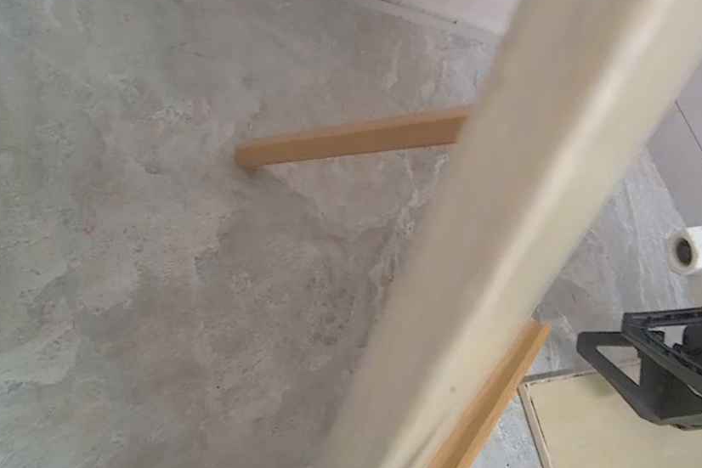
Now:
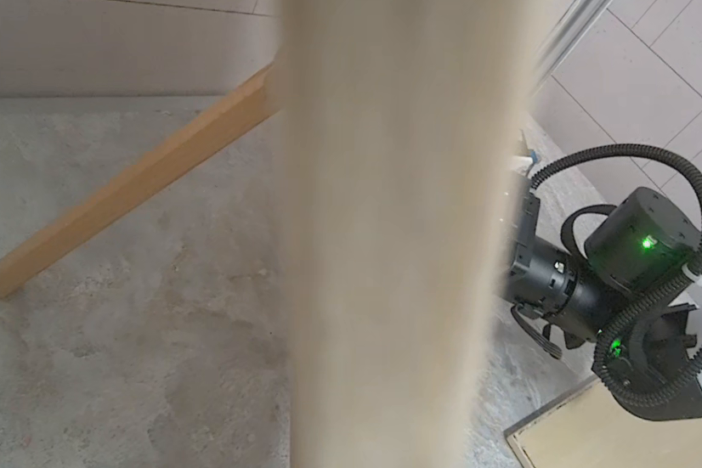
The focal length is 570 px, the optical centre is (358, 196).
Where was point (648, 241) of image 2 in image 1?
moved
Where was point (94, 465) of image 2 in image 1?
[144, 268]
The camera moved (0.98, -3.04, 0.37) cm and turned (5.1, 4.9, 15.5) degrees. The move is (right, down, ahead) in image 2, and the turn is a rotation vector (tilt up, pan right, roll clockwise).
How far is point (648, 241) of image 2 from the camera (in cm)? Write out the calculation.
In image 1: it moved, so can't triangulate
Estimated depth ≈ 42.5 cm
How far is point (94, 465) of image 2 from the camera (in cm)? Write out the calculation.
In image 1: (144, 268)
Lens distortion: small, but non-square pixels can throw off triangulation
Estimated depth ≈ 28.4 cm
